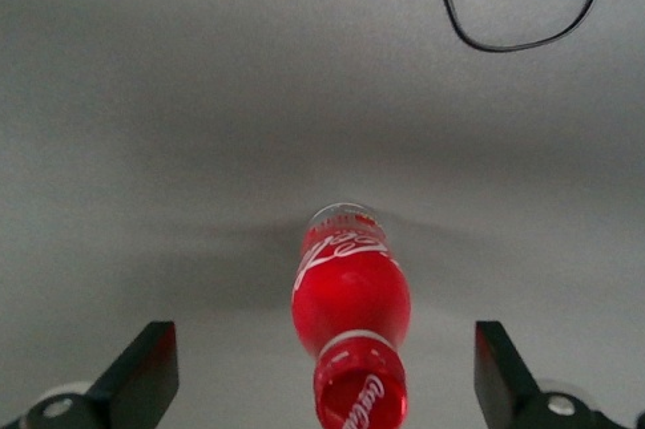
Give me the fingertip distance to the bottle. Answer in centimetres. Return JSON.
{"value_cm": 3.9}
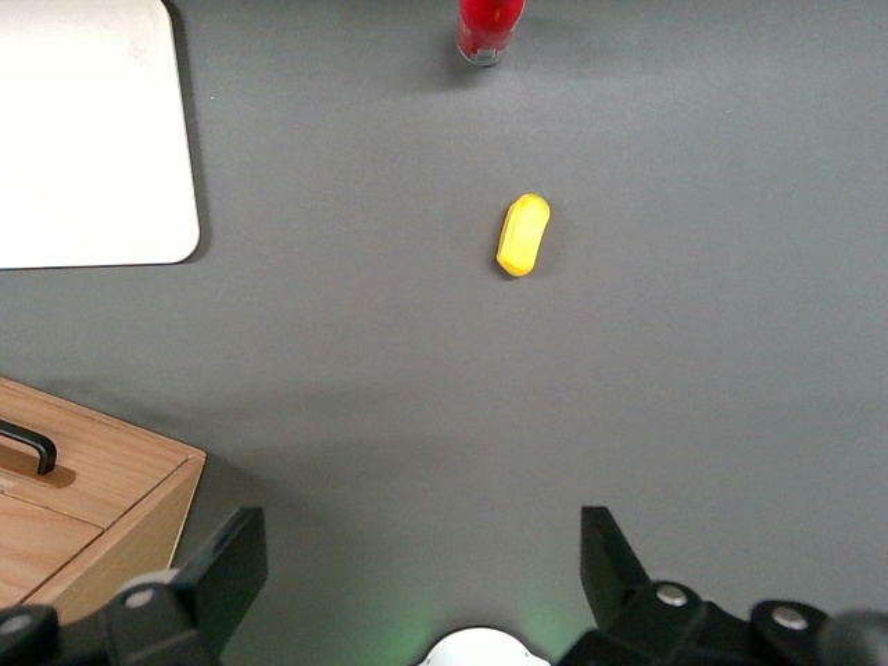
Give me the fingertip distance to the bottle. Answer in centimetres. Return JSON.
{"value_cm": 40.1}
